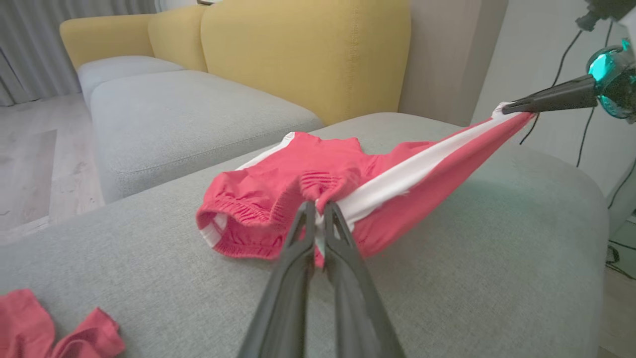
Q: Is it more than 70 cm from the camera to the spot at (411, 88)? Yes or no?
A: Yes.
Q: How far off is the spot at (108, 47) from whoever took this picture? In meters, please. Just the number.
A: 1.944
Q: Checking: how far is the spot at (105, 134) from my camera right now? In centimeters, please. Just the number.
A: 60.5
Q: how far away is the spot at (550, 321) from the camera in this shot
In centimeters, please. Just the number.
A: 19.7
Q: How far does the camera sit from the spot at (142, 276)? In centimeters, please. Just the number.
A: 21.3
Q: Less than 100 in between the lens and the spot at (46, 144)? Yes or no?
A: Yes.
